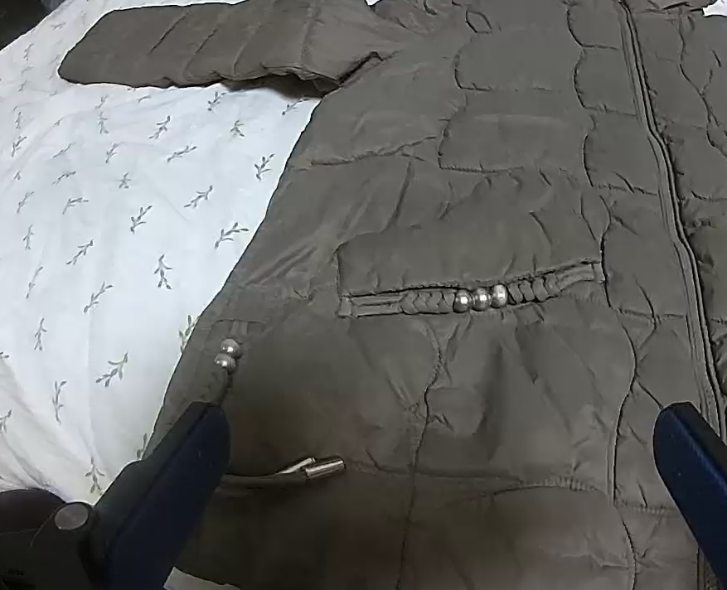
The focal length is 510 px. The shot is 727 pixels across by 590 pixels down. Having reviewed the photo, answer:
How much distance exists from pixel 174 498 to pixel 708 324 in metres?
0.25

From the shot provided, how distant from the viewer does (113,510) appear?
0.07 metres

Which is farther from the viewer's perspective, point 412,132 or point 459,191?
point 412,132

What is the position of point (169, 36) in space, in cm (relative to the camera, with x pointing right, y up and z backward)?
(-21.9, 26.9, -46.9)

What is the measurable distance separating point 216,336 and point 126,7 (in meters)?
0.58

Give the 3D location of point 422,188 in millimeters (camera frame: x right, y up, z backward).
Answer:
(34, 62, -293)

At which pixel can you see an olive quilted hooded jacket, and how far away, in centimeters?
(530,216), 26.7 centimeters

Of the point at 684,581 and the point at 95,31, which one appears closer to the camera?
the point at 684,581

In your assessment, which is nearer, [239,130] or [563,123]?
[563,123]

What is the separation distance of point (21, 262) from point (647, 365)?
426 mm

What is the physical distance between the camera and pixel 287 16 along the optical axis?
38.7 cm

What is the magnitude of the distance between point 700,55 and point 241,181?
1.407 feet

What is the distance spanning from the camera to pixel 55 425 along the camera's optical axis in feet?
0.87

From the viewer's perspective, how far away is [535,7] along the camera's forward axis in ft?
1.38

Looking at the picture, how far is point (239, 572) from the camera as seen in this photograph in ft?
0.61

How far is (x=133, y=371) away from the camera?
0.28m

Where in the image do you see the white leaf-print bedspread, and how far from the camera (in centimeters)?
(31, 216), 36.4 centimeters

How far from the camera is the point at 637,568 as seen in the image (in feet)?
0.53

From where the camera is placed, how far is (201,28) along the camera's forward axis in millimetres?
464
